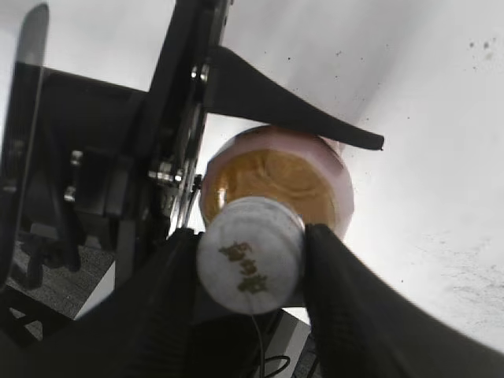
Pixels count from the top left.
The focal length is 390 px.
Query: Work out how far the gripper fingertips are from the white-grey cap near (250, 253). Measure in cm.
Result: Around 2.1 centimetres
